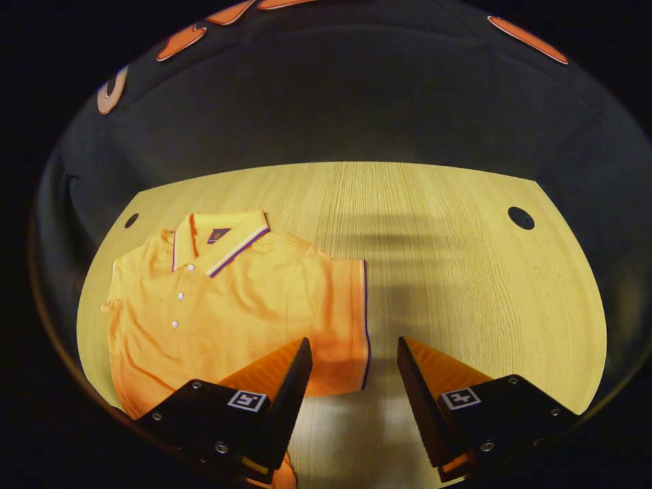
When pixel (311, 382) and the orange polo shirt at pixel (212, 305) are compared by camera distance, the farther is the orange polo shirt at pixel (212, 305).
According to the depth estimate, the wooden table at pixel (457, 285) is 196 mm from the camera.
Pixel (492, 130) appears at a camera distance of 235 mm.
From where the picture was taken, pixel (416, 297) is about 196 mm away.
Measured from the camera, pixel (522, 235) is 218 mm away.
